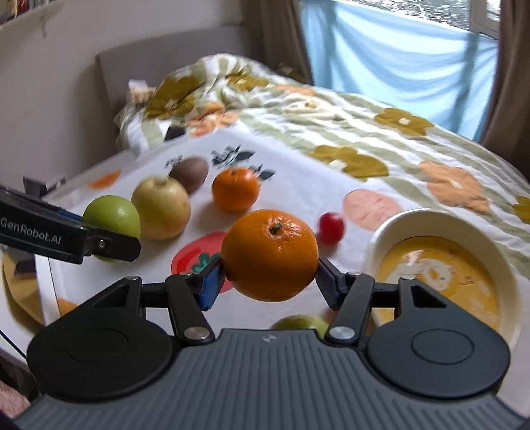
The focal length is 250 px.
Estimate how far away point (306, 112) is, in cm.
102.3
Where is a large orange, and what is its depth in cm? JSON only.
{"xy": [269, 250], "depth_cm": 11.8}
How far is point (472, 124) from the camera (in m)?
1.021
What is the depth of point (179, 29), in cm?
116.8
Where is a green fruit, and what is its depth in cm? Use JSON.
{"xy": [295, 321], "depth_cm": 15.7}
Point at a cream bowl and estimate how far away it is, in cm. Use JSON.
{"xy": [413, 223], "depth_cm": 24.4}
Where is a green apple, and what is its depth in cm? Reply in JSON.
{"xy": [115, 214], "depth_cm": 16.2}
